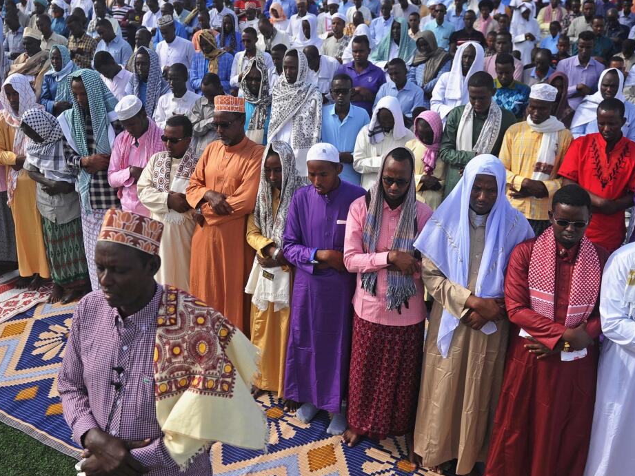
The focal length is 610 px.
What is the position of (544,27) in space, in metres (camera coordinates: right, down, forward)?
(4.62, -4.29, 12.30)

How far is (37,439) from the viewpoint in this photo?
390 cm

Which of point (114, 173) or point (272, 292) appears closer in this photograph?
point (272, 292)

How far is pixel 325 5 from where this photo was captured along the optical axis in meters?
13.6

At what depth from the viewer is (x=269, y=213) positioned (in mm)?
4019

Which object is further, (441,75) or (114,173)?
(441,75)

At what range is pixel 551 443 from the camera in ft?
10.3

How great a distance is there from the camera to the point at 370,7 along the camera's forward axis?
14.0 m

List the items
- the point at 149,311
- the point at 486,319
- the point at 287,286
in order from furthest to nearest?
the point at 287,286 > the point at 486,319 > the point at 149,311

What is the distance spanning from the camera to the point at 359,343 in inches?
143

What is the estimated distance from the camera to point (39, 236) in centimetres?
579

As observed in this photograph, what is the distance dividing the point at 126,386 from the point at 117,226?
1.81 feet

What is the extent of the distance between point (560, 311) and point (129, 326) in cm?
209

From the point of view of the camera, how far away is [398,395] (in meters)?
3.64

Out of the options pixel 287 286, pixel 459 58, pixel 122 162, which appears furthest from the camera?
pixel 459 58

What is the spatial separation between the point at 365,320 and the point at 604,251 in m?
1.34

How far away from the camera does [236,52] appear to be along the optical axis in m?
9.54

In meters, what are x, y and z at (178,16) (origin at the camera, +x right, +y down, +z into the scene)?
(-2.91, -4.65, 12.75)

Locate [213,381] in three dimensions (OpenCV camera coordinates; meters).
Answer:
(-0.33, 0.46, 1.97)

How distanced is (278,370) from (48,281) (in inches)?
118

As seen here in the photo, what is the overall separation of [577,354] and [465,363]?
23.8 inches

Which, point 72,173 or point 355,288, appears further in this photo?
point 72,173

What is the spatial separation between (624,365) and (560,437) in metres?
0.52
